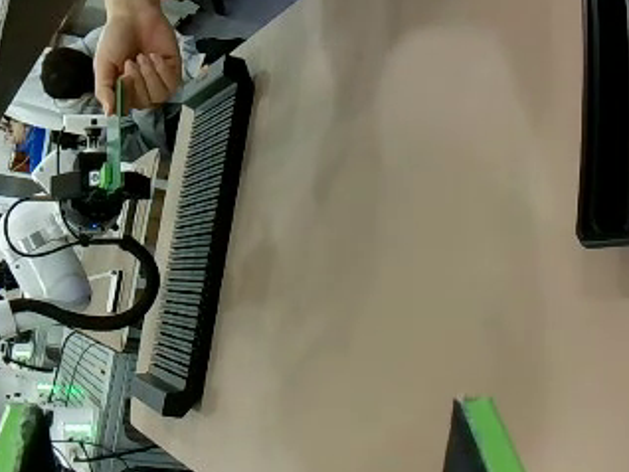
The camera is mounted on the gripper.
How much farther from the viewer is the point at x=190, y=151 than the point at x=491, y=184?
0.589 m
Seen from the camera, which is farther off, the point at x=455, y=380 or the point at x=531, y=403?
The point at x=455, y=380
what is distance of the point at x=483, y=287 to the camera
0.469 m
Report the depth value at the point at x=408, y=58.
0.605 m
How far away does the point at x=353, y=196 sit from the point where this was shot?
0.651 m
